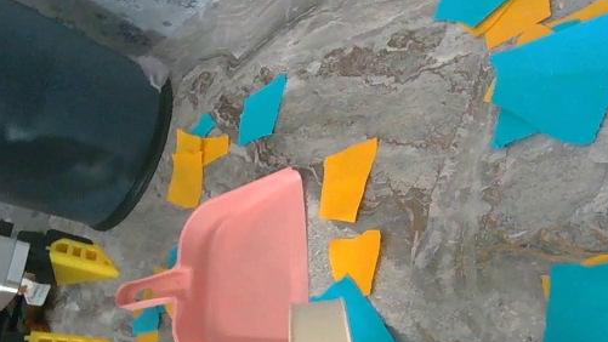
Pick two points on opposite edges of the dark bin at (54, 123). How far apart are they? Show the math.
Physical size ≈ 21.0 cm
Edges: (10, 203), (60, 24)
Size in the image = √((60 - 10)² + (203 - 24)²) = 186 px
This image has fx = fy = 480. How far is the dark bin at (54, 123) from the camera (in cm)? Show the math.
Depth = focal length · physical size / size in the image = 480 · 21.0 / 186 = 54.2 cm
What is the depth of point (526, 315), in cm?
23.8
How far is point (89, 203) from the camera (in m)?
0.563
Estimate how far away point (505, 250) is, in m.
0.255
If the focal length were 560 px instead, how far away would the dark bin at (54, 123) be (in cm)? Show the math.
Depth = focal length · physical size / size in the image = 560 · 21.0 / 186 = 63.2 cm
